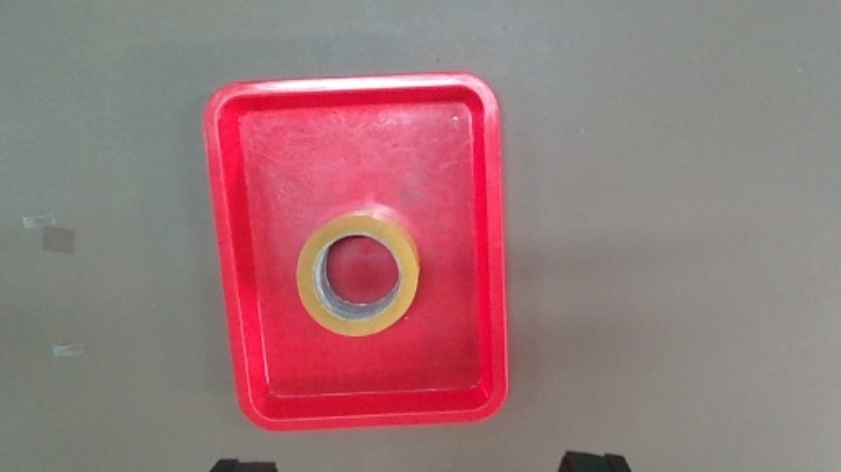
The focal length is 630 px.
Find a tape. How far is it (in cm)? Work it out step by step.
Location: (338, 316)
Edges: (296, 274), (418, 274)
Span in pixels = 418 - 296 = 122 px
True span: about 11.1 cm
Distance = focal length * true span / span in pixels = 630 * 11.1 / 122 = 57.3 cm
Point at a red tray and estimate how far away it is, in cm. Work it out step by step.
Location: (400, 149)
Edges: (350, 79), (365, 425)
Span in pixels = sqrt((365 - 350)^2 + (425 - 79)^2) = 346 px
True span: about 33.1 cm
Distance = focal length * true span / span in pixels = 630 * 33.1 / 346 = 60.3 cm
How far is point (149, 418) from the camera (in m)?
0.652
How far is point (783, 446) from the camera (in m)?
0.673
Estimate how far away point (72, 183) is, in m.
0.600
